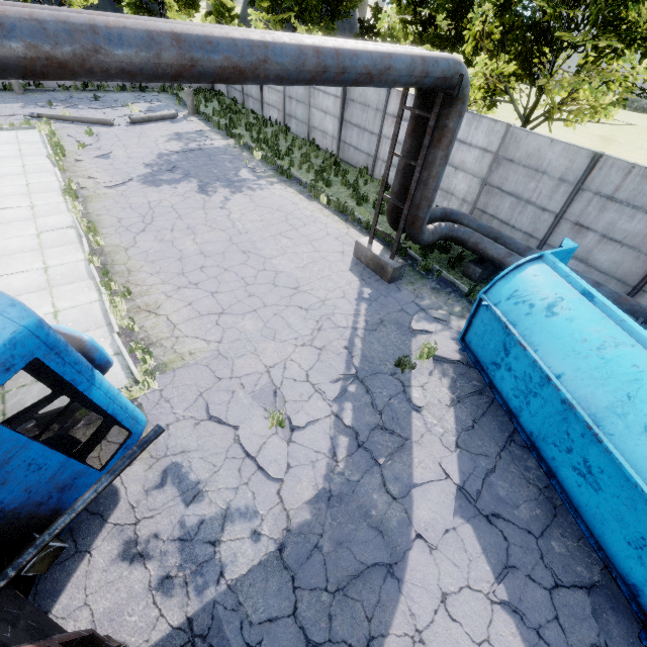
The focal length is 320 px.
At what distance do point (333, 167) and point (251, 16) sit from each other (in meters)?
13.6

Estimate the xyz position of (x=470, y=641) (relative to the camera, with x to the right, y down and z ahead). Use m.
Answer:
(1.92, 4.15, 4.23)

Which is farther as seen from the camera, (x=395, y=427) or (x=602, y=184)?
(x=602, y=184)

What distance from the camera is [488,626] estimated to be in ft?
14.3

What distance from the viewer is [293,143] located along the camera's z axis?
18406 millimetres

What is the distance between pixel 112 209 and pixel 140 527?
10560mm

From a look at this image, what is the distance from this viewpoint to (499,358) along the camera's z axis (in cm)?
624

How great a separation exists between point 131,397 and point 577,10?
55.3 ft

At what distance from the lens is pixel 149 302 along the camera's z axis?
8.11 m

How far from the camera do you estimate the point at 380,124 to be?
48.8 feet

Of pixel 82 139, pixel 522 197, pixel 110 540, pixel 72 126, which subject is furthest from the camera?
pixel 72 126

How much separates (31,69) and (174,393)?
16.4 ft

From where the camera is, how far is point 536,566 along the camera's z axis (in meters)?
4.91

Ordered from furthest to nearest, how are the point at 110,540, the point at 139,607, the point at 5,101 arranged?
the point at 5,101, the point at 110,540, the point at 139,607

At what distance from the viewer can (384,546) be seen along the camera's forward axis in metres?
4.70

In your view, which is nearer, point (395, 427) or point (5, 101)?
point (395, 427)

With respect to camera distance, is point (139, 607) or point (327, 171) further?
point (327, 171)

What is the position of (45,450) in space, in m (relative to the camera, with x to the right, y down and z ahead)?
(-3.11, 1.42, 3.62)

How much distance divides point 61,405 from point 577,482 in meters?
8.71

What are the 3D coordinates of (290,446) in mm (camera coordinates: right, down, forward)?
(-594, 2220, 5848)

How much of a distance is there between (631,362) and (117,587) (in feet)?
25.0

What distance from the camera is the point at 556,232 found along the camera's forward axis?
35.0 feet

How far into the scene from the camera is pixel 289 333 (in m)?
7.89
